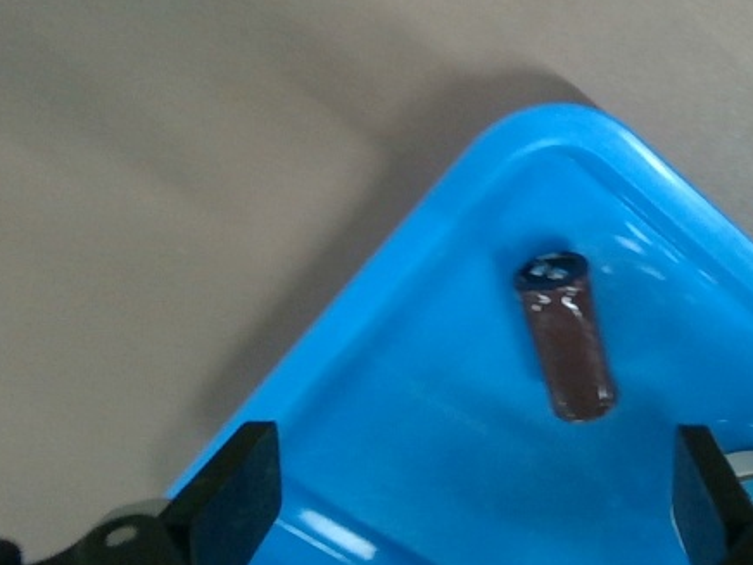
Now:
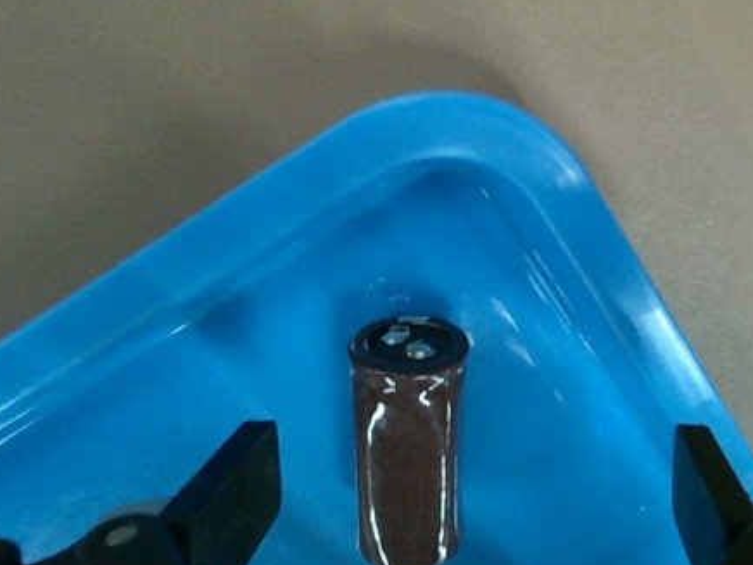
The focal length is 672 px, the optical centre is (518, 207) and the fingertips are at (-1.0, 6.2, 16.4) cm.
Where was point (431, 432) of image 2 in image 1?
[578, 323]
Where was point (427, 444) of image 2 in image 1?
[577, 331]
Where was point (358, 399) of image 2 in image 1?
[526, 313]
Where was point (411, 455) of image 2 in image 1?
[568, 340]
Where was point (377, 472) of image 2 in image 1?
[549, 355]
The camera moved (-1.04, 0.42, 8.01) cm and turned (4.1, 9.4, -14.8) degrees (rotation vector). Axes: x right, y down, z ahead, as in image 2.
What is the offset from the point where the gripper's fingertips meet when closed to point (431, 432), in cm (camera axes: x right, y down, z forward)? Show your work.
Match in image 1: (578, 323)
Lens distortion: small
With the camera's turn undone = (578, 323) rotated by (-4.1, -9.4, 14.8) degrees = (430, 371)
Disparity in y = 371 - 432 = -61 px
Pixels from centre = 371 - 207 = 164 px
Depth = (focal length * move down - pixels from centre * move ahead) / disparity = (672 * 0.42 - 164 * 8.01) / (-61) = (282.24 - 1313.64) / (-61) = -1031.4 / (-61) = 16.9 cm
Right of the camera = (x - centre x) * depth / focal length = (431 - 518) * 16.9 / 672 = -2.2 cm
Down from the camera = (y - centre y) * depth / focal length = (432 - 207) * 16.9 / 672 = 5.7 cm
Offset = (right, down, depth) - fingertips = (-2.2, 5.7, 16.9) - (-1.0, 6.2, 16.4) = (-1.2, -0.5, 0.5) cm
Between the fingers? maybe
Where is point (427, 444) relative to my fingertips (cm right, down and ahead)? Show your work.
Match in image 1: (577, 331)
Lens distortion: small
With the camera's turn undone = (577, 331) rotated by (-4.1, -9.4, 14.8) degrees = (427, 378)
Disparity in y = 378 - 444 = -66 px
Pixels from centre = 378 - 207 = 171 px
Depth = (focal length * move down - pixels from centre * move ahead) / disparity = (672 * 0.42 - 171 * 8.01) / (-66) = (282.24 - 1369.71) / (-66) = -1087.47 / (-66) = 16.5 cm
Right of the camera = (x - centre x) * depth / focal length = (427 - 518) * 16.5 / 672 = -2.2 cm
Down from the camera = (y - centre y) * depth / focal length = (444 - 207) * 16.5 / 672 = 5.8 cm
Offset = (right, down, depth) - fingertips = (-2.2, 5.8, 16.5) - (-1.0, 6.2, 16.4) = (-1.2, -0.4, 0.1) cm
Between the fingers? yes
